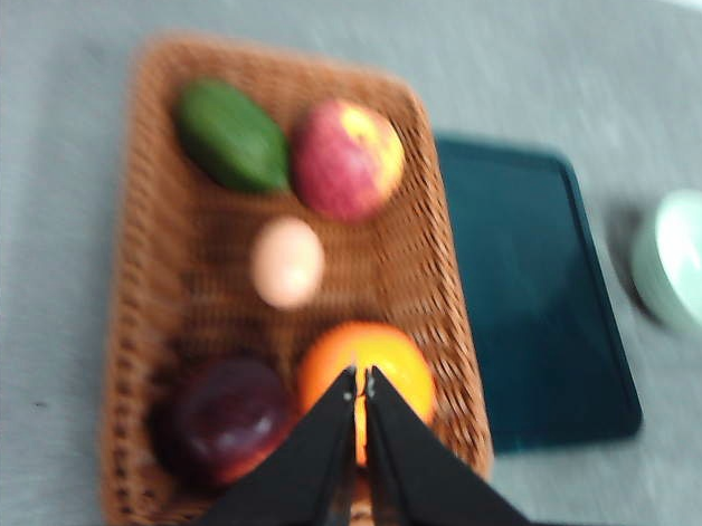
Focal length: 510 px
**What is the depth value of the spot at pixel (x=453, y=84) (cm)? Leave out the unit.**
48.8

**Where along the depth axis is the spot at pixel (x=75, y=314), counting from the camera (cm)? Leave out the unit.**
30.2

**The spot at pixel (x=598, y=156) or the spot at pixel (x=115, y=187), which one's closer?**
spot at pixel (x=115, y=187)

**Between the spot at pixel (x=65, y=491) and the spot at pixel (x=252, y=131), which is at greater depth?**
spot at pixel (x=252, y=131)

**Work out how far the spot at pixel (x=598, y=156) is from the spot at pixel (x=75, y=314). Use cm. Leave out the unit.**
49.0

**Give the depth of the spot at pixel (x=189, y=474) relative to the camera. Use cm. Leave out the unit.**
24.7

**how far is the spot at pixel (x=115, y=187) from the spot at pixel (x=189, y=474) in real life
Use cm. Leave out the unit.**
19.2

